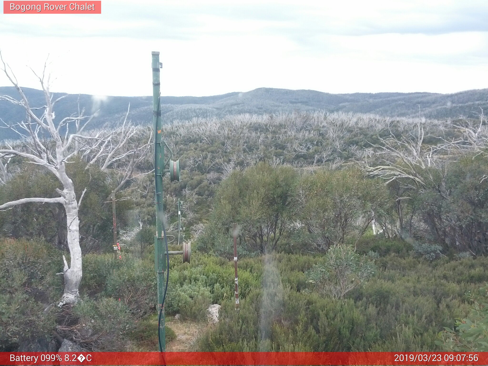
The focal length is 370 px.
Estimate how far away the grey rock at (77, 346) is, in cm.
586.3
